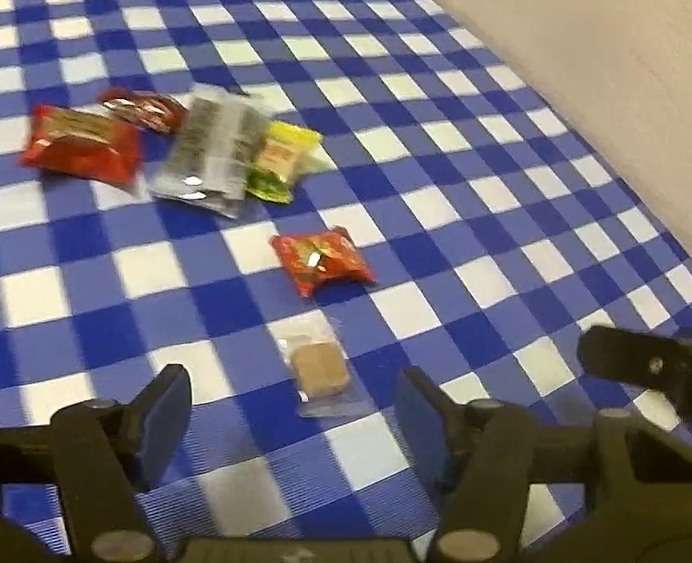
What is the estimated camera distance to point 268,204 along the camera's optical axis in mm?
307

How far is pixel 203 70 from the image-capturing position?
36.4 centimetres

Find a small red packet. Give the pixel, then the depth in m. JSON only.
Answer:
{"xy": [322, 259], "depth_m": 0.276}

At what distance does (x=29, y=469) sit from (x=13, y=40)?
36.1 centimetres

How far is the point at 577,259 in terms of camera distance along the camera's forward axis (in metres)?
0.353

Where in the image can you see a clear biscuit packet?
[321, 370]

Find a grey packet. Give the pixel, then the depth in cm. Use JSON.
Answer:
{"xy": [210, 152], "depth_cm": 28.6}

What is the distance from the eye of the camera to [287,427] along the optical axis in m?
0.234

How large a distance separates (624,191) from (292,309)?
0.963ft

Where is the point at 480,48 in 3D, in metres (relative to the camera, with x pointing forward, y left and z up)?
(0.488, -0.123, 0.204)

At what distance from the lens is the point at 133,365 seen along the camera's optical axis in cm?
23.0

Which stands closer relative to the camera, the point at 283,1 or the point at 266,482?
the point at 266,482

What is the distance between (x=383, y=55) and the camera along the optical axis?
0.440m

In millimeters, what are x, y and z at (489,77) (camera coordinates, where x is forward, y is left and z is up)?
(463, -122, 167)

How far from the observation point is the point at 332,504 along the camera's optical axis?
0.219 m

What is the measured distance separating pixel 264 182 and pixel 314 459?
150 mm

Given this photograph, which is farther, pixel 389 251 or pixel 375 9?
pixel 375 9

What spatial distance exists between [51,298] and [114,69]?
0.584 ft

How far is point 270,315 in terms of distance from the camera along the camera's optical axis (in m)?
0.265

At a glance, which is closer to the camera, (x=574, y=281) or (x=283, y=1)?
(x=574, y=281)
